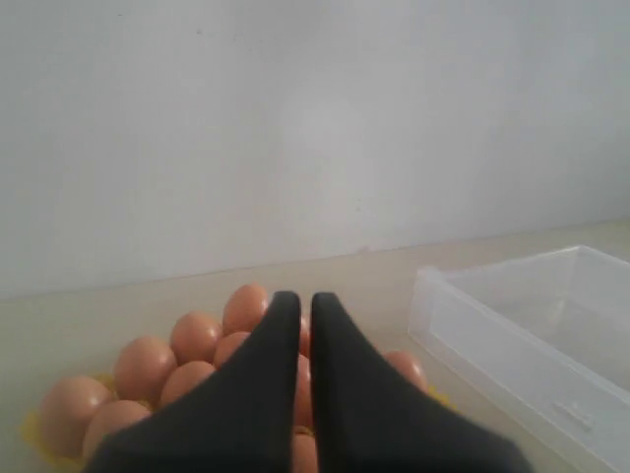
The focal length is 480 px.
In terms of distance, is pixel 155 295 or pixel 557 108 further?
pixel 557 108

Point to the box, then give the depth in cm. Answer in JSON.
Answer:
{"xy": [511, 340], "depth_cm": 38.5}

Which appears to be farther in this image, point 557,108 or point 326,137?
point 557,108

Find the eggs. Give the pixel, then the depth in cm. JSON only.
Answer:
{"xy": [197, 335], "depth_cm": 36.7}

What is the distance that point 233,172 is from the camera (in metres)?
0.566

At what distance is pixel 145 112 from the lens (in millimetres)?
508

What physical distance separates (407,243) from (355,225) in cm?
9.4

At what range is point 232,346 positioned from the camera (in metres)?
0.354

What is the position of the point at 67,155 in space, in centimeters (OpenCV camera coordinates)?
(-25.0, -6.0, 49.8)

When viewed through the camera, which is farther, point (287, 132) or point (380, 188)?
point (380, 188)

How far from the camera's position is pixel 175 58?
50.0 cm

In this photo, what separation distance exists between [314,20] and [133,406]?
0.418 m

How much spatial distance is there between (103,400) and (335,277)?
0.339 m

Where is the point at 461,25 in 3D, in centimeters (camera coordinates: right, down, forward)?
(18.0, -23.0, 59.4)

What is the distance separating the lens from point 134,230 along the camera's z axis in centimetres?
55.1

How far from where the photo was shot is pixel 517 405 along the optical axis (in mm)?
386

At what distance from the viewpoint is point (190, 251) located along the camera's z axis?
58.5 centimetres

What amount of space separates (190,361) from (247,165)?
27.0cm

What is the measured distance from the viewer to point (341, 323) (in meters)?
0.095
